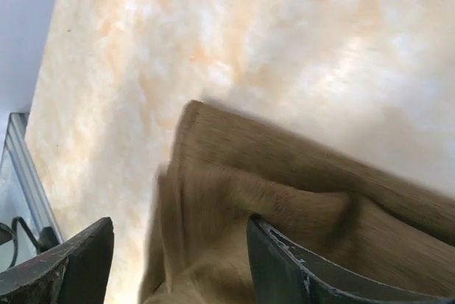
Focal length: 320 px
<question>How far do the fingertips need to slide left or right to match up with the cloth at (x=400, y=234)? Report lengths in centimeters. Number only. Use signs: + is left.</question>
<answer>-8.8</answer>
